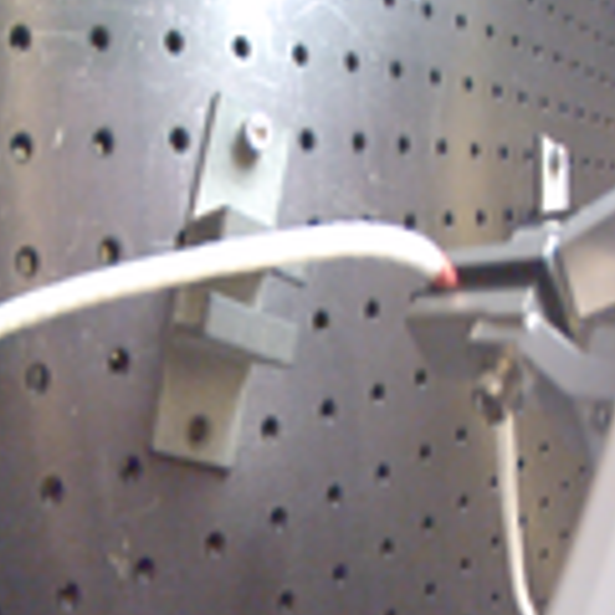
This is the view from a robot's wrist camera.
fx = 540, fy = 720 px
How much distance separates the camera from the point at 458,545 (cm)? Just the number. 23.1
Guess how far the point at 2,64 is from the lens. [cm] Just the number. 12.8
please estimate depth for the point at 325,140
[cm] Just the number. 19.1
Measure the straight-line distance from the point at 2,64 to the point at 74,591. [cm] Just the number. 11.6
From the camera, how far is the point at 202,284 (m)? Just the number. 0.153
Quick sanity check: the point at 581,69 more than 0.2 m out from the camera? Yes.
